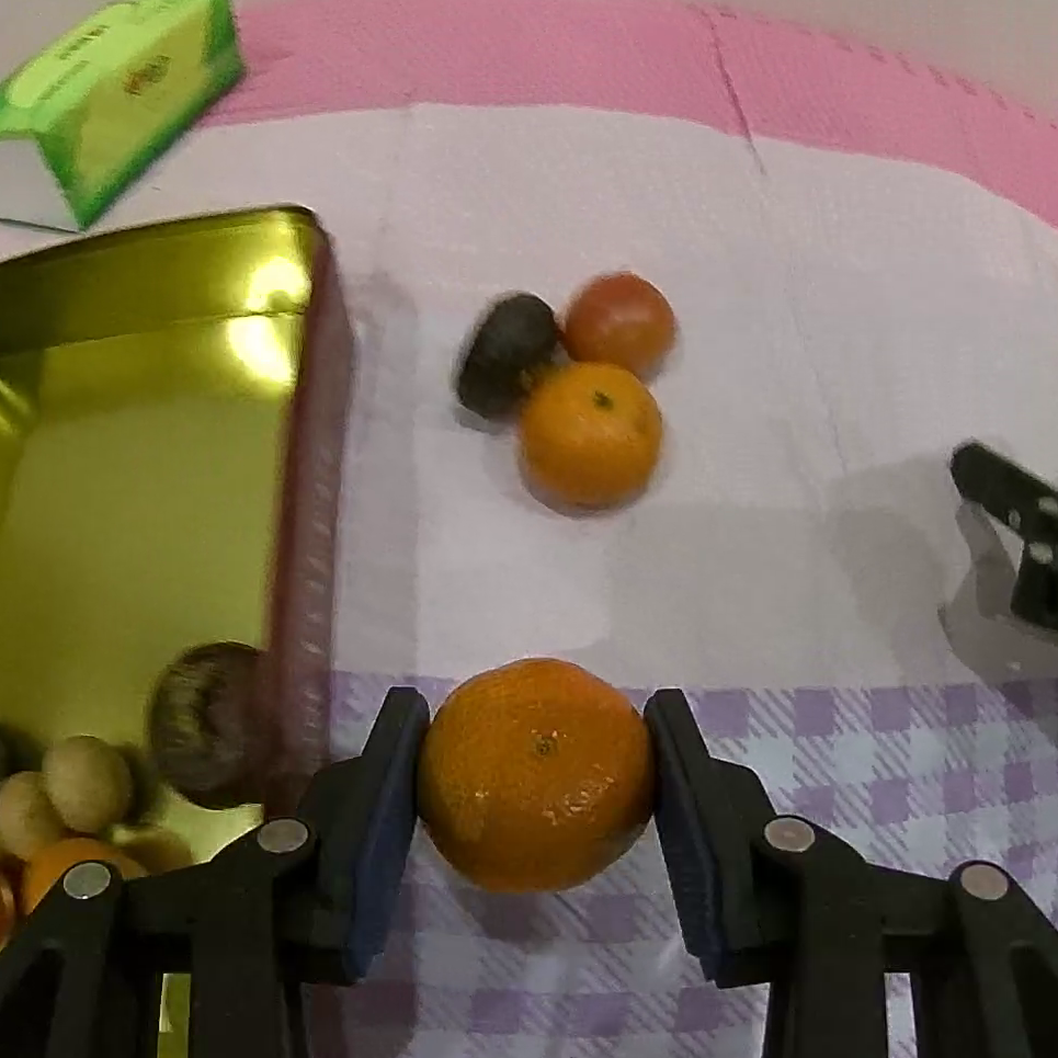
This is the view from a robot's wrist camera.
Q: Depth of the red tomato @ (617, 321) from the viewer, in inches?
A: 7.2 in.
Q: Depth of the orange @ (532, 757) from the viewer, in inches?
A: 3.9 in.
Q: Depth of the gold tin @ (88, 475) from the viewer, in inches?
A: 7.2 in.
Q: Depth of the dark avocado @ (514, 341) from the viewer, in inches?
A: 6.9 in.
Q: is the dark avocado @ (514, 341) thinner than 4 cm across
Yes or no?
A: Yes.
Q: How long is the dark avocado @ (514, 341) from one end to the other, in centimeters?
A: 3.7 cm.
